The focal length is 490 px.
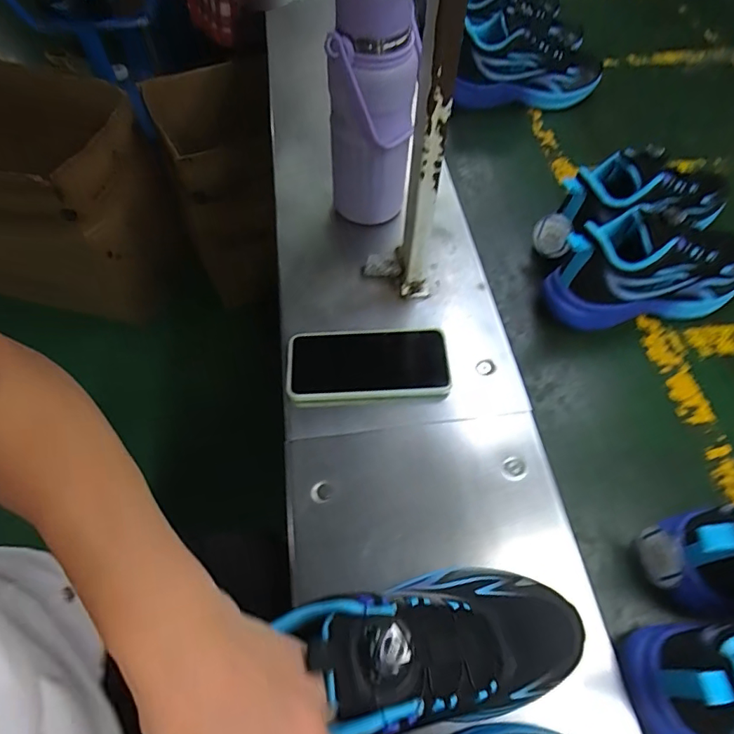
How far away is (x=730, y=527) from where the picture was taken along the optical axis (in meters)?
0.34

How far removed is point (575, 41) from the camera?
2.785ft

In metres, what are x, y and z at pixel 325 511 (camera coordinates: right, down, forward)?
(-0.036, 0.126, 0.433)

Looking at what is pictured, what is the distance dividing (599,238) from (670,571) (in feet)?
0.98

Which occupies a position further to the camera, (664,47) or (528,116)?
(664,47)

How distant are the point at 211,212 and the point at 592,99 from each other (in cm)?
81.6

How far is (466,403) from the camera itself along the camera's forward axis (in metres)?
0.49

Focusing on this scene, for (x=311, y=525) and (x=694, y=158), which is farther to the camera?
(x=694, y=158)

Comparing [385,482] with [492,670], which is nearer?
[492,670]

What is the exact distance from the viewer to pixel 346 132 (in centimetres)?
51.9

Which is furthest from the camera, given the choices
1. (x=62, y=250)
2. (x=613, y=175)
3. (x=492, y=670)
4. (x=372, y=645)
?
(x=62, y=250)

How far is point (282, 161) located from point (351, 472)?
51.3cm

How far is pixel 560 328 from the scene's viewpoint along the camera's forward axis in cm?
58.1

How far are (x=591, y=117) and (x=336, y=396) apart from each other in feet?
2.24

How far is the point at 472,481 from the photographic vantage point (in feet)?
1.47

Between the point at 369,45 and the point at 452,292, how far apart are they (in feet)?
0.85

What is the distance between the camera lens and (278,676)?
0.769 ft

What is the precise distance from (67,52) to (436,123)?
56.90 inches

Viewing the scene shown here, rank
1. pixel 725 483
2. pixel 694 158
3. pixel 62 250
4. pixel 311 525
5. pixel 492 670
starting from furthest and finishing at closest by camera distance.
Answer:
1. pixel 62 250
2. pixel 694 158
3. pixel 725 483
4. pixel 311 525
5. pixel 492 670

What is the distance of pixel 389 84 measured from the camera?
47.3 cm

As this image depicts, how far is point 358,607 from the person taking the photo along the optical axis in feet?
0.94

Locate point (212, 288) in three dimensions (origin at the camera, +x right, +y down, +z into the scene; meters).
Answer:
(-0.424, -0.217, 1.359)

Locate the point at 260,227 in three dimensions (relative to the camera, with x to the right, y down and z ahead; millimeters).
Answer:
(-261, -343, 1214)
